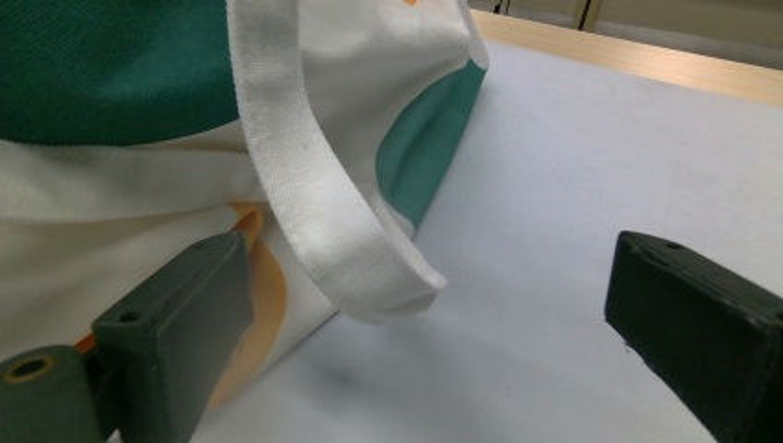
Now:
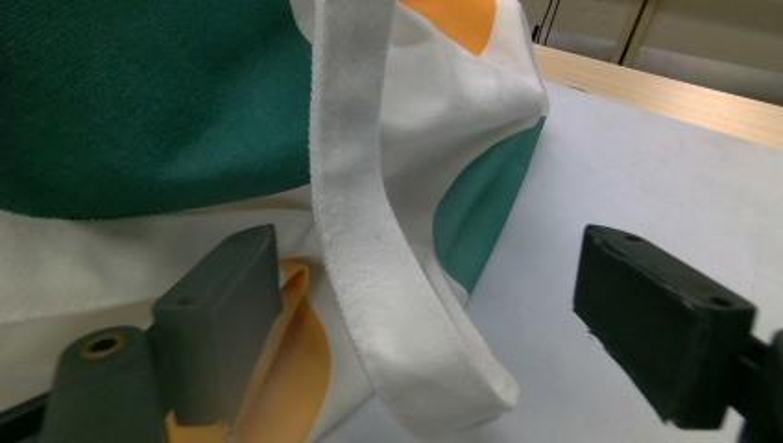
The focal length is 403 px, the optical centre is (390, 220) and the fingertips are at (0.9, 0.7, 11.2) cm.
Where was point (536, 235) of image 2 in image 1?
[479, 175]
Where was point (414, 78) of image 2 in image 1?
[336, 13]
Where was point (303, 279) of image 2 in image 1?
[256, 221]
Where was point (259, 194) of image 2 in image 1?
[200, 128]
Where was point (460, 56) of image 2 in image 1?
[387, 1]
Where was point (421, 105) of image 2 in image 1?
[344, 37]
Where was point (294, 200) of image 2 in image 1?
[236, 142]
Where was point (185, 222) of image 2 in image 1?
[132, 156]
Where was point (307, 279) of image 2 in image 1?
[260, 222]
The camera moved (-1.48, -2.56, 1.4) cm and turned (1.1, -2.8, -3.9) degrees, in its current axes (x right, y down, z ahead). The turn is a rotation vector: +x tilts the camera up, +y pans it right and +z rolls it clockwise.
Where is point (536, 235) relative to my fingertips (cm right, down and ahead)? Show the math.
Match in image 1: (479, 175)
Lens distortion: small
Without the rotation = (479, 175) rotated by (-1.1, 2.8, 3.9) degrees = (502, 189)
Parallax in y = 189 - 235 = -46 px
Pixels from centre = 189 - 220 = -31 px
Depth = (focal length * move down - pixels from centre * move ahead) / parallax = (403 * (-2.56) - (-31) * 1.4) / (-46) = (-1031.68 - (-43.4)) / (-46) = -988.28 / (-46) = 21.5 cm
Right of the camera = (x - centre x) * depth / focal length = (536 - 390) * 21.5 / 403 = 7.8 cm
Down from the camera = (y - centre y) * depth / focal length = (235 - 220) * 21.5 / 403 = 0.8 cm
Offset = (right, down, depth) - fingertips = (7.8, 0.8, 21.5) - (0.9, 0.7, 11.2) = (6.9, 0.1, 10.3) cm
If I closed now, would that point be between the fingertips? no
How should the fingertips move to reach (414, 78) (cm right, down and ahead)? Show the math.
Match in image 1: (336, 13)
Lens distortion: small
Without the rotation = (336, 13) rotated by (-1.1, 2.8, 3.9) degrees = (370, 21)
Parallax in y = 21 - 78 = -57 px
Pixels from centre = 21 - 220 = -199 px
Depth = (focal length * move down - pixels from centre * move ahead) / parallax = (403 * (-2.56) - (-199) * 1.4) / (-57) = (-1031.68 - (-278.6)) / (-57) = -753.08 / (-57) = 13.2 cm
Right of the camera = (x - centre x) * depth / focal length = (414 - 390) * 13.2 / 403 = 0.8 cm
Down from the camera = (y - centre y) * depth / focal length = (78 - 220) * 13.2 / 403 = -4.7 cm
Offset = (right, down, depth) - fingertips = (0.8, -4.7, 13.2) - (0.9, 0.7, 11.2) = (-0.1, -5.4, 2.0) cm
If I closed now, would that point be between the fingertips? no
